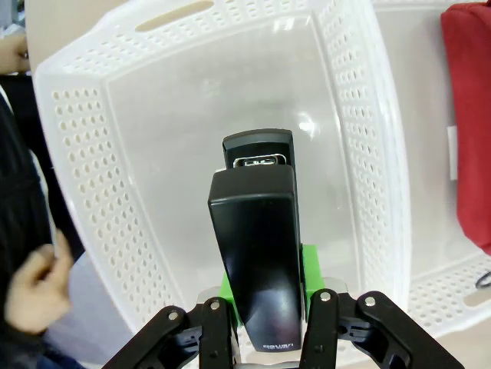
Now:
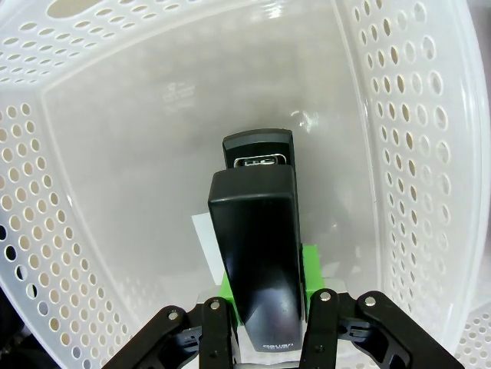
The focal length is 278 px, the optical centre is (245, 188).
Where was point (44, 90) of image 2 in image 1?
[108, 80]
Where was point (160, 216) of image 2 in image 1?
[194, 171]
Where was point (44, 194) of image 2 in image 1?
[108, 153]
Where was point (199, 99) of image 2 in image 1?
[224, 89]
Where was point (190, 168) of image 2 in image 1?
[217, 136]
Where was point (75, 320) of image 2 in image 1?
[123, 250]
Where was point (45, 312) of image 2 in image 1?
[102, 239]
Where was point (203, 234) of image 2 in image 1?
hidden
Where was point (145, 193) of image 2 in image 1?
[184, 154]
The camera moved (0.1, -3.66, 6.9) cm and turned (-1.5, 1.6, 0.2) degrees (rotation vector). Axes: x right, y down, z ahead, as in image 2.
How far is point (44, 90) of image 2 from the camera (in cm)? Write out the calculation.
In image 1: (108, 80)
Lens distortion: too large to triangulate
Estimated depth ~ 13.4 cm
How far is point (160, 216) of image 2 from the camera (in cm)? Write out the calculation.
In image 1: (194, 171)
Lens distortion: small
Without the rotation = (194, 171) rotated by (1.5, -1.6, -0.2) degrees = (186, 164)
Parallax in y = 164 - 216 = -52 px
Pixels from centre = 164 - 188 = -24 px
Depth = (focal length * move down - pixels from centre * move ahead) / parallax = (278 * (-3.66) - (-24) * 6.9) / (-52) = (-1017.48 - (-165.6)) / (-52) = -851.88 / (-52) = 16.4 cm
